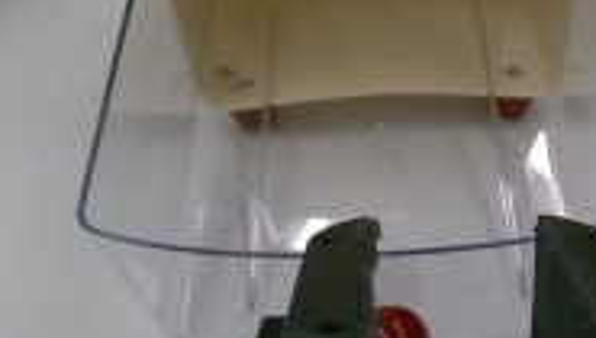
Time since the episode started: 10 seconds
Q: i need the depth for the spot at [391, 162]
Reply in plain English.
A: The distance from the camera to the spot at [391, 162] is 0.241 m.
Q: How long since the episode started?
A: 10 seconds
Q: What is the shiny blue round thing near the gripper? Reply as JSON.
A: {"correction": "The shiny round thing is red, not blue.", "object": "a round, ball-like thing, possibly a knob"}
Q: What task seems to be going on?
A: The gripper seems to be reaching for a shiny round thing between its jaws.
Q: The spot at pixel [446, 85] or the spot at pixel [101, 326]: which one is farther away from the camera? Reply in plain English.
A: Of the spot at pixel [446, 85] and the spot at pixel [101, 326], the one farther from the camera is the spot at pixel [446, 85].
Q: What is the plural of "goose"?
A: The plural of "goose" is "geese".
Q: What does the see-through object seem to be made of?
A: It seems to be made of clear plastic.
